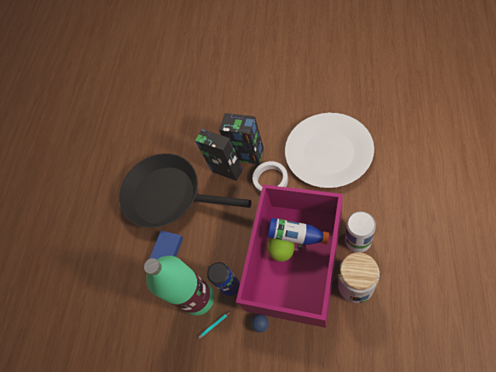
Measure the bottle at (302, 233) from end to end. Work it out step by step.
True size ≈ 14.5 cm
Edges: (269, 227), (328, 238)
Size in pixels = √((328 − 269)² + (238 − 227)²) = 60 px
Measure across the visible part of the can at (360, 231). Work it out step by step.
True size ≈ 6.2 cm
Edges: (345, 230), (373, 233)
Size in pixels = √((373 − 345)² + (233 − 230)²) = 28 px
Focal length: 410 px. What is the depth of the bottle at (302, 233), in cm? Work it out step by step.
Distance = focal length × true size ÷ size in pixels = 410 × 14.5 ÷ 60 = 99.1 cm
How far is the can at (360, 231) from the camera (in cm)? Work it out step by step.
Distance = focal length × true size ÷ size in pixels = 410 × 6.2 ÷ 28 = 90.8 cm
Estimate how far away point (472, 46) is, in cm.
125.4
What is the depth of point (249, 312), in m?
1.019
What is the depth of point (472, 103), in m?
1.167
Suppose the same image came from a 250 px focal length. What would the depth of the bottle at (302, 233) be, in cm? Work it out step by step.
Distance = focal length × true size ÷ size in pixels = 250 × 14.5 ÷ 60 = 60.4 cm
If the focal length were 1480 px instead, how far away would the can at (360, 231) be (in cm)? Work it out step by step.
Distance = focal length × true size ÷ size in pixels = 1480 × 6.2 ÷ 28 = 327.7 cm
